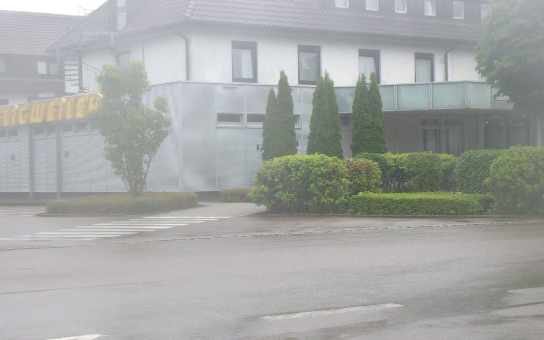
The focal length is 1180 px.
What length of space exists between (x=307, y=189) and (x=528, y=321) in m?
19.2

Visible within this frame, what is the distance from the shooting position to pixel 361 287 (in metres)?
13.2

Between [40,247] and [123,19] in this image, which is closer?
[40,247]

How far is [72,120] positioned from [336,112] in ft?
37.6

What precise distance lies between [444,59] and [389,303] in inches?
1596

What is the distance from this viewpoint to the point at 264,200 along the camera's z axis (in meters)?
35.9

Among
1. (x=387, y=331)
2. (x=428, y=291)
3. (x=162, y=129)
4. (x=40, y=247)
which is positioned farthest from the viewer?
(x=162, y=129)

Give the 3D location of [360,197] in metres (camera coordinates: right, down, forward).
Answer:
(2.31, 0.72, 30.61)

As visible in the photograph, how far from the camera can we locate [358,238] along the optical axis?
21155 mm

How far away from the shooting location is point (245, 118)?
1614 inches

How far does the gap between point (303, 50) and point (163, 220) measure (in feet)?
55.3

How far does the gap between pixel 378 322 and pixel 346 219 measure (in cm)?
1697

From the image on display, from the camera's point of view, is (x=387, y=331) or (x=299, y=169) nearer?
(x=387, y=331)

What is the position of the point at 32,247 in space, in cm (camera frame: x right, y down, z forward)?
(-439, 141, 2150)

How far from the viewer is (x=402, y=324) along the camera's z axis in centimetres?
1045

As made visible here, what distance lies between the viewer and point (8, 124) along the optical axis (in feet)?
160

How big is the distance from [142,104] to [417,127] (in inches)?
551

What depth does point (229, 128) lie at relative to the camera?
38.7m

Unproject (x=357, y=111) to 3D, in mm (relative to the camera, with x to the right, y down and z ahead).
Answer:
(2998, -2037, 41178)

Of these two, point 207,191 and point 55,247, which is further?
point 207,191

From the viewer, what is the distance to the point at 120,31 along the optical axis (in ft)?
155

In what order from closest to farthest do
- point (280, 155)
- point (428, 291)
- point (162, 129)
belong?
1. point (428, 291)
2. point (162, 129)
3. point (280, 155)

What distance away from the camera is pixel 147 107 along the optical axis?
3263 centimetres
